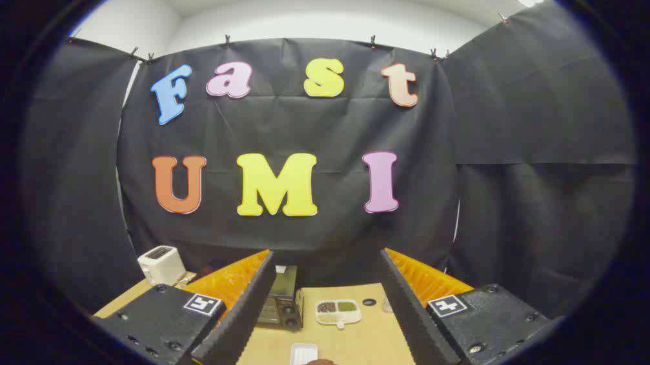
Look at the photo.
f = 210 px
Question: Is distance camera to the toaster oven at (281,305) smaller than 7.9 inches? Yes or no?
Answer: No.

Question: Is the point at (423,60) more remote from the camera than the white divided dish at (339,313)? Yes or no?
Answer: Yes.

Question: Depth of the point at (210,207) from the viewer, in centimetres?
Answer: 84.9

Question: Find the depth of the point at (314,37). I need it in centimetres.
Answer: 83.7

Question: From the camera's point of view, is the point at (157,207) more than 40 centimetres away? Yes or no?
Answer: Yes.

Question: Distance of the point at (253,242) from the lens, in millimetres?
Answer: 867

